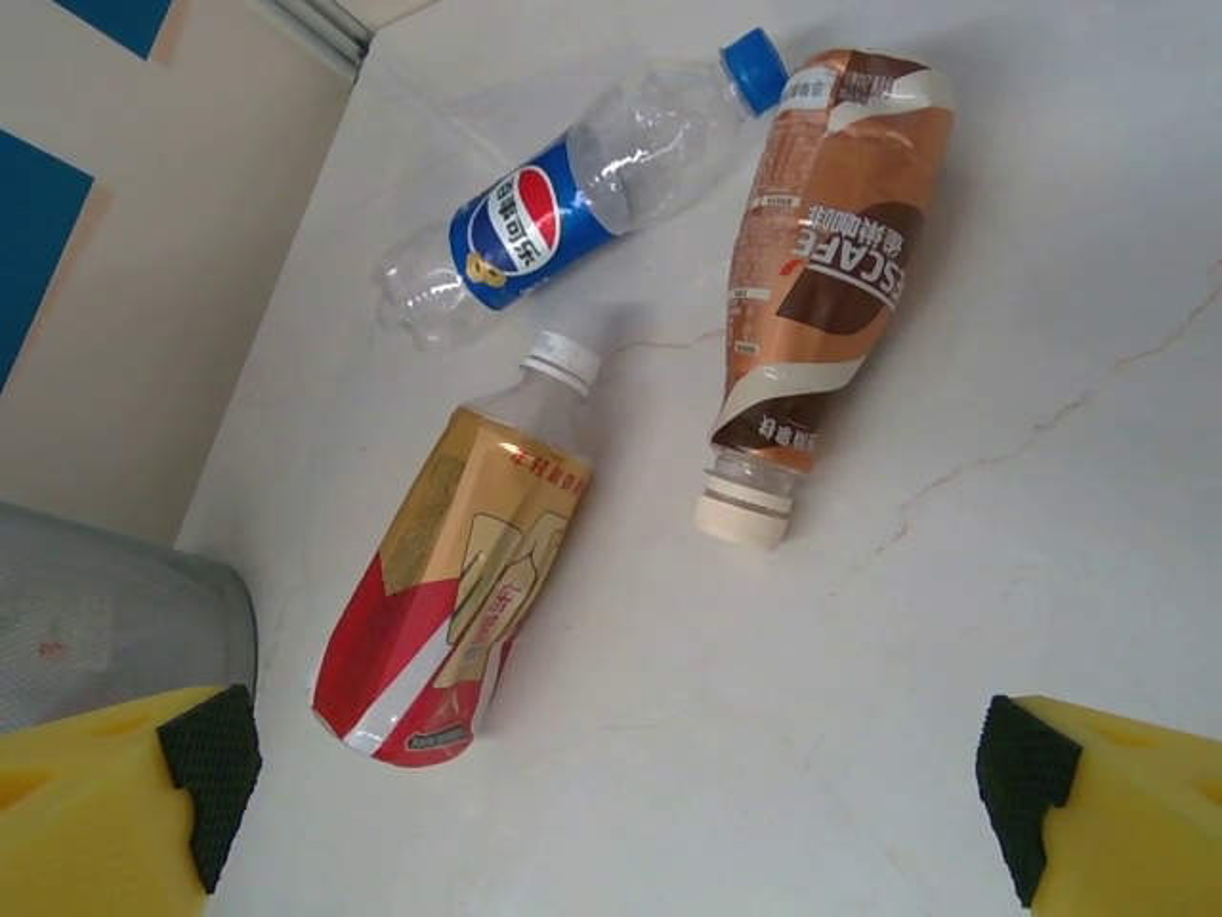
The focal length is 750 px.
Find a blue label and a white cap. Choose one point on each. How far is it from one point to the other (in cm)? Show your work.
Blue label: pixel (531, 224), depth ≈ 34.2 cm
White cap: pixel (562, 358), depth ≈ 31.1 cm
Gap across the image ≈ 6.7 cm
Depth gap = 34.2 − 31.1 = 3.1 cm
Distance = √(gap across the image² + depth gap²) = √(6.7² + 3.1²) = 7.4 cm
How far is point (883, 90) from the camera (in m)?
0.235
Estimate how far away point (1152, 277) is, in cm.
22.2
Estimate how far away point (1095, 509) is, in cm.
21.3
